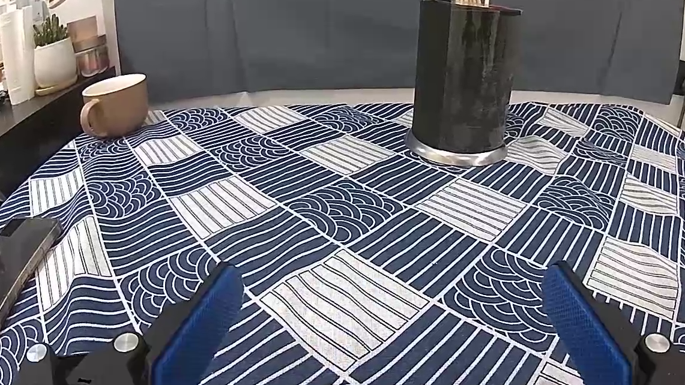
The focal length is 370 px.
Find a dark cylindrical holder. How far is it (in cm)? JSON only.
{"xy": [464, 83], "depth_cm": 35.1}
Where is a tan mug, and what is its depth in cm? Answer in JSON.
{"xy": [112, 104], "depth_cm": 37.1}
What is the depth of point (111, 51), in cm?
49.2
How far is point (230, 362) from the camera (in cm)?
15.7
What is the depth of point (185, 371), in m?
0.067
